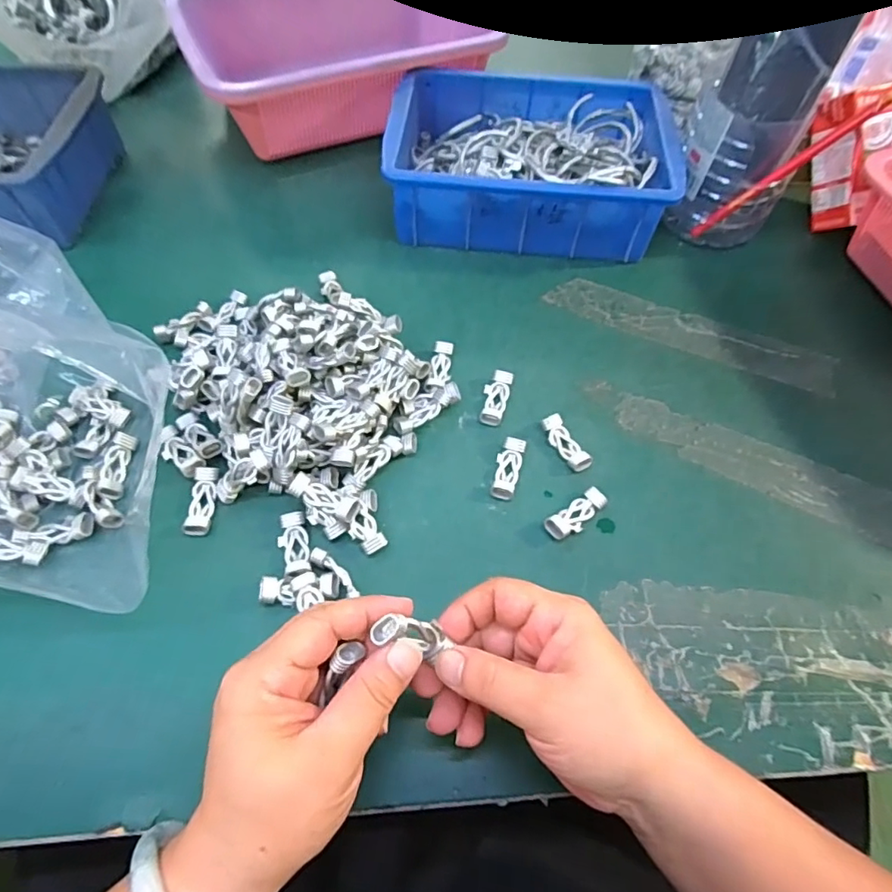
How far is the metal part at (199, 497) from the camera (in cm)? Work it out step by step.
Edge pixels: (210, 467), (194, 536)
Actual size ≈ 4.5 cm
Size in pixels = √((210 − 194)² + (536 − 467)²) = 71 px
Focal length ≈ 530 px
Distance from the camera = focal length × actual size / size in pixels = 530 × 4.5 / 71 = 33.6 cm
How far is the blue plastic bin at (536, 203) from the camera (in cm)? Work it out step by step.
Edge pixels: (381, 155), (685, 176)
Actual size ≈ 27.9 cm
Size in pixels = √((685 − 381)² + (176 − 155)²) = 305 px
Distance from the camera = focal length × actual size / size in pixels = 530 × 27.9 / 305 = 48.5 cm
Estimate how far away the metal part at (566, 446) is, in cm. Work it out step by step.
Edge pixels: (545, 417), (584, 470)
Actual size ≈ 4.6 cm
Size in pixels = √((584 − 545)² + (470 − 417)²) = 66 px
Distance from the camera = focal length × actual size / size in pixels = 530 × 4.6 / 66 = 36.9 cm
